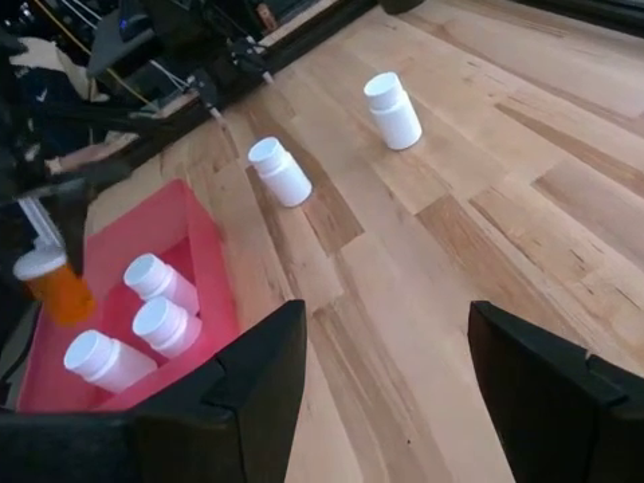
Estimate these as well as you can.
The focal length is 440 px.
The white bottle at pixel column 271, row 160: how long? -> Somewhere around 7.9 centimeters.
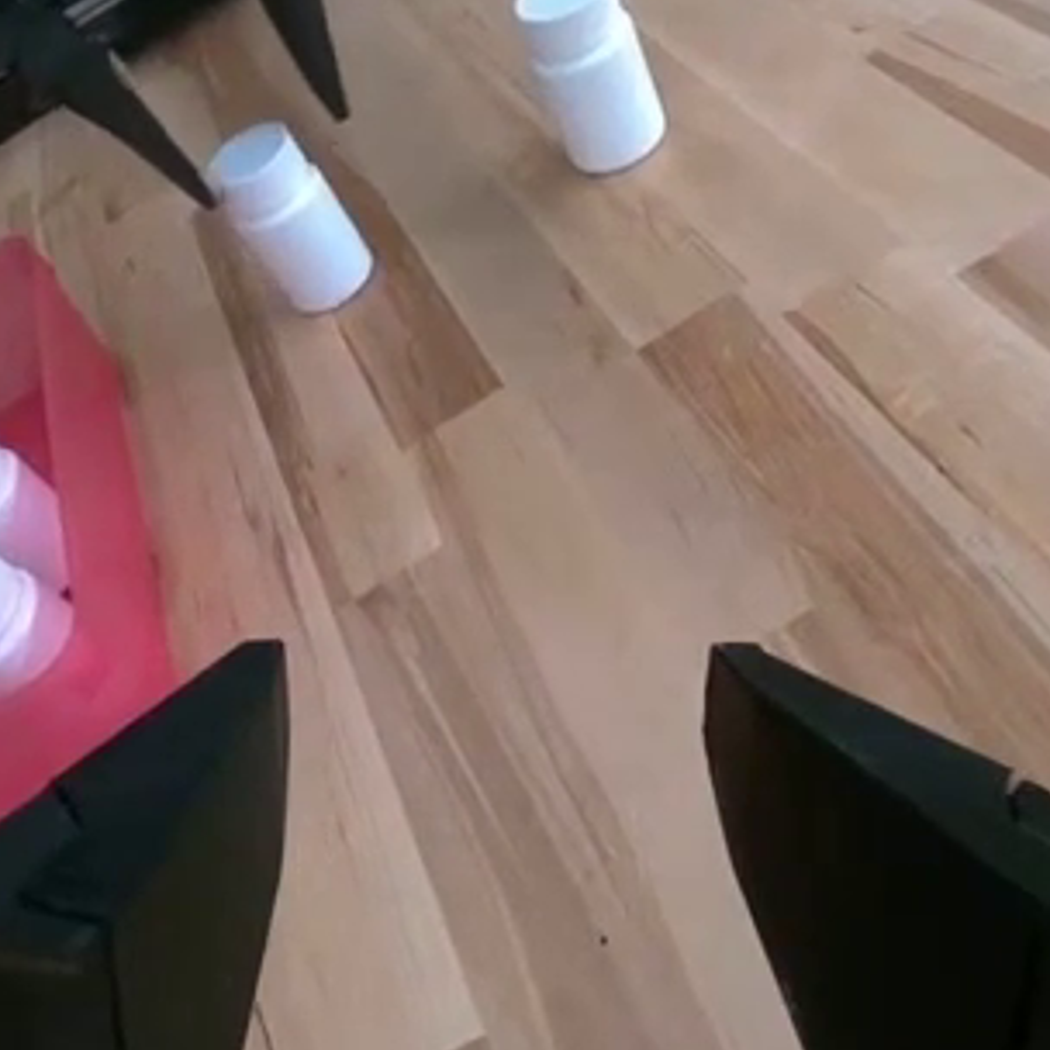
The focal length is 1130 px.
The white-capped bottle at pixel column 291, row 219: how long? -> Somewhere around 7.6 centimeters.
